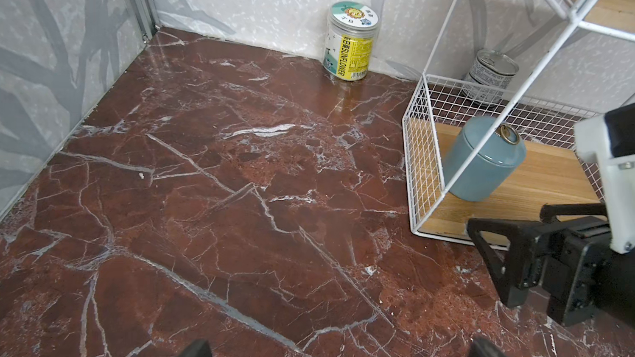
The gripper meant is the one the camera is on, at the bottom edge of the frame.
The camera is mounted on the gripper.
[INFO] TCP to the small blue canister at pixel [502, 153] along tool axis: 237 mm
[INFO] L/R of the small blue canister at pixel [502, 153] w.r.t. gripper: right
